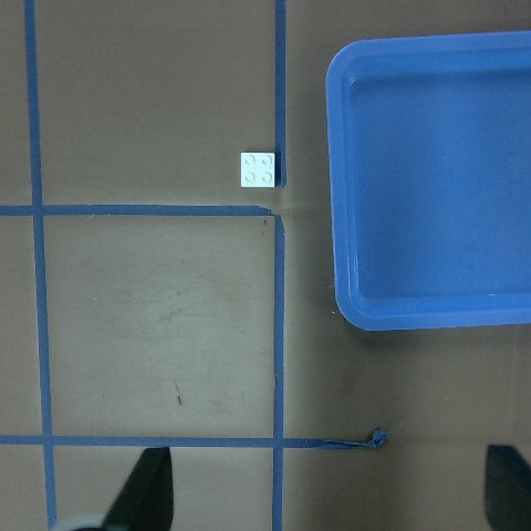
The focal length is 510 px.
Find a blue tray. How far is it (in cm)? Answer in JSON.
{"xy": [486, 149], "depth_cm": 49.9}
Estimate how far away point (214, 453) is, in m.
0.539
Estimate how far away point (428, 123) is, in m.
0.497
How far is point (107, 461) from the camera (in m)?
0.541
